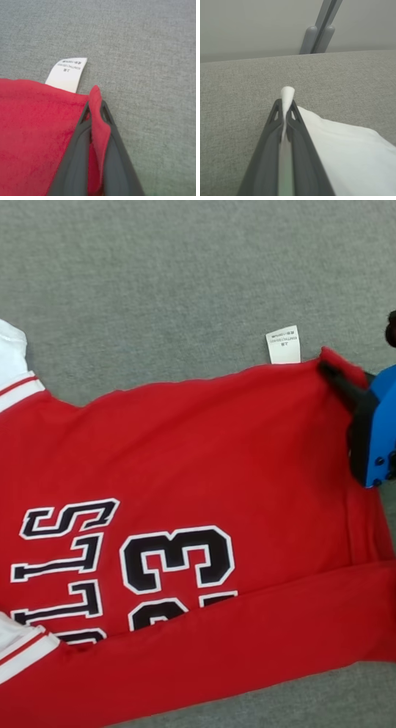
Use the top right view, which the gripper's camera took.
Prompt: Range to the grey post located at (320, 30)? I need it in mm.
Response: Close to 483 mm.

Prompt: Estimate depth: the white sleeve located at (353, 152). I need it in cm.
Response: That's 12.7 cm.

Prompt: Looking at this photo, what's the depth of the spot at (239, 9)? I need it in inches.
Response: Close to 13.4 in.

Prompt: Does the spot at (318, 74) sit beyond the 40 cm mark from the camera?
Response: nope

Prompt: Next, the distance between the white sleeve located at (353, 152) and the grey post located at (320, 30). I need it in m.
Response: Somewhere around 0.465 m.

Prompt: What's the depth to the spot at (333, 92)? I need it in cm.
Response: Roughly 17.2 cm.

